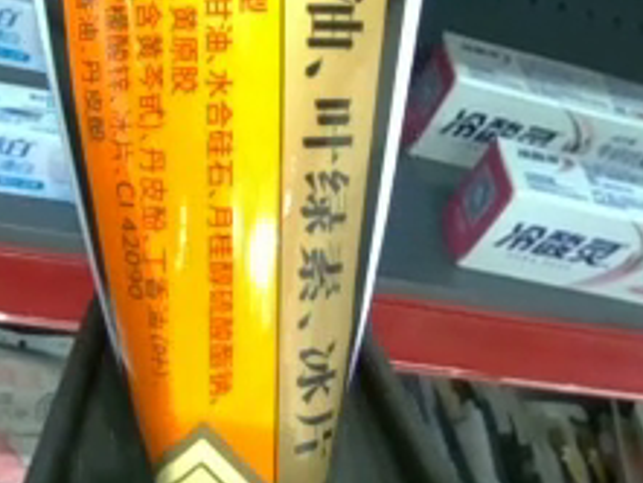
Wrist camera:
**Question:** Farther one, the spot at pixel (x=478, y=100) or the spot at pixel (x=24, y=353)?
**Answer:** the spot at pixel (x=24, y=353)

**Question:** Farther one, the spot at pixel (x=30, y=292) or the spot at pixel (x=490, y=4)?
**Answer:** the spot at pixel (x=490, y=4)

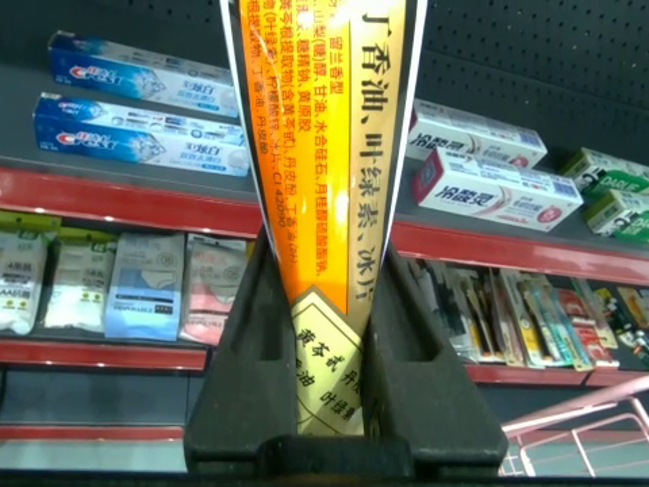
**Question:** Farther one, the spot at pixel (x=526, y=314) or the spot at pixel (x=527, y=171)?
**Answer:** the spot at pixel (x=526, y=314)

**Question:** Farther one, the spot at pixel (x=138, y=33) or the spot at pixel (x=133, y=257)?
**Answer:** the spot at pixel (x=133, y=257)

